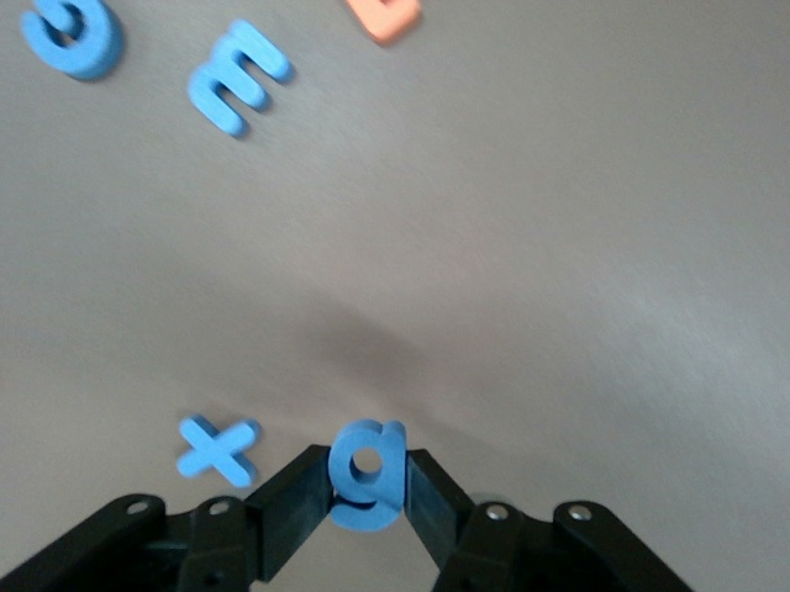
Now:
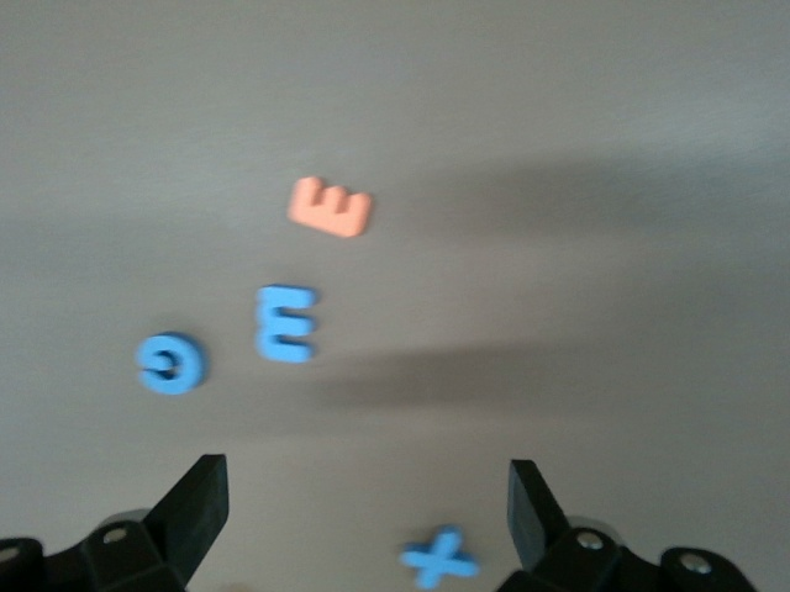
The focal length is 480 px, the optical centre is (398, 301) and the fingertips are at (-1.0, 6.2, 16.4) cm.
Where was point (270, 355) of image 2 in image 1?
[197, 100]
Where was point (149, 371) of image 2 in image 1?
[39, 17]
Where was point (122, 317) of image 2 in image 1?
out of view
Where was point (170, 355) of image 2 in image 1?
[79, 19]
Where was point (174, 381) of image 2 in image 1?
[61, 51]
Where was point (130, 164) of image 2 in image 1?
out of view
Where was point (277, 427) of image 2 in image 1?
[143, 187]
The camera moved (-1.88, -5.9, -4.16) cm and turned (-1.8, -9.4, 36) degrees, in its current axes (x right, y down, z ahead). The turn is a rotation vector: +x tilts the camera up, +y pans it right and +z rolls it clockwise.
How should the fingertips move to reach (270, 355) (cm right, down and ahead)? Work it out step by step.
Same point in image 1: (197, 100)
Lens distortion: small
Without the rotation = (197, 100) rotated by (1.8, 9.4, -36) degrees = (201, 223)
Parallax in y = 223 - 355 = -132 px
Pixels from centre = 223 - 301 = -78 px
Depth = (focal length × move down - pixels from centre × move ahead) / parallax = (480 × (-5.9) - (-78) × (-4.16)) / (-132) = (-2832 - 324.48) / (-132) = -3156.48 / (-132) = 23.9 cm
Right of the camera = (x - centre x) × depth / focal length = (270 - 398) × 23.9 / 480 = -6.4 cm
Down from the camera = (y - centre y) × depth / focal length = (355 - 301) × 23.9 / 480 = 2.7 cm
From the fingertips = (right, down, depth) - fingertips = (-6.4, 2.7, 23.9) - (-1.0, 6.2, 16.4) = (-5.4, -3.5, 7.5) cm
Would closing now pinch that exact spot? no
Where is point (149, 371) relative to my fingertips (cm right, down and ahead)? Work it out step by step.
Same point in image 1: (39, 17)
Lens distortion: small
Without the rotation = (39, 17) rotated by (1.8, 9.4, -36) degrees = (55, 249)
Parallax in y = 249 - 371 = -122 px
Pixels from centre = 249 - 301 = -52 px
Depth = (focal length × move down - pixels from centre × move ahead) / parallax = (480 × (-5.9) - (-52) × (-4.16)) / (-122) = (-2832 - 216.32) / (-122) = -3048.32 / (-122) = 25.0 cm
Right of the camera = (x - centre x) × depth / focal length = (149 - 398) × 25.0 / 480 = -13.0 cm
Down from the camera = (y - centre y) × depth / focal length = (371 - 301) × 25.0 / 480 = 3.6 cm
From the fingertips = (right, down, depth) - fingertips = (-13.0, 3.6, 25.0) - (-1.0, 6.2, 16.4) = (-12.0, -2.6, 8.6) cm
Would closing now pinch that exact spot? no
